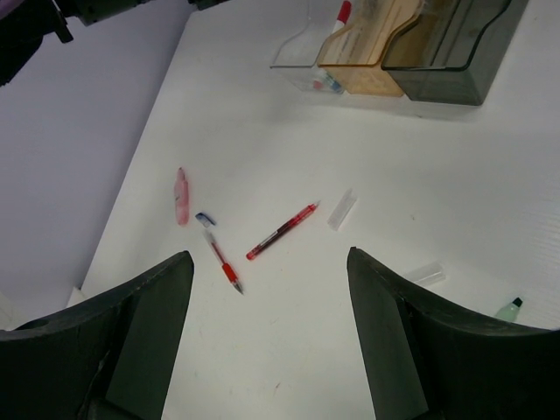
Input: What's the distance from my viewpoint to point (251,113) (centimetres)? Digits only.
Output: 53.2
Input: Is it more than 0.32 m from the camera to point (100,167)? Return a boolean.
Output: true
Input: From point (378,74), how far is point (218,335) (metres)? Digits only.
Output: 0.359
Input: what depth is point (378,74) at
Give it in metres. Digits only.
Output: 0.334
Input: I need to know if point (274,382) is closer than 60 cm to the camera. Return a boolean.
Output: true
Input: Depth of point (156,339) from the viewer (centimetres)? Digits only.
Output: 10.5
